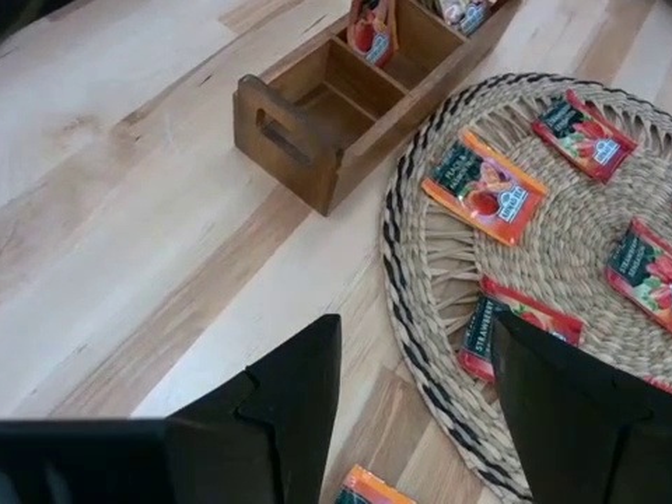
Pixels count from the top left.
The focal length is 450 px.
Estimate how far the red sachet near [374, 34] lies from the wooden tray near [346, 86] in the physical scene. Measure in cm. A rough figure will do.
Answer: about 4 cm
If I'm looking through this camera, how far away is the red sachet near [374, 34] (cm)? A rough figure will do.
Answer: about 32 cm
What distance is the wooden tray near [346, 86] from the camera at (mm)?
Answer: about 315 mm
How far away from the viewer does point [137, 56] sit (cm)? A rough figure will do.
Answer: about 32 cm
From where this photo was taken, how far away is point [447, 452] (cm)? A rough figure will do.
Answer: about 24 cm
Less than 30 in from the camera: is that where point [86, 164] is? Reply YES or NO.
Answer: YES
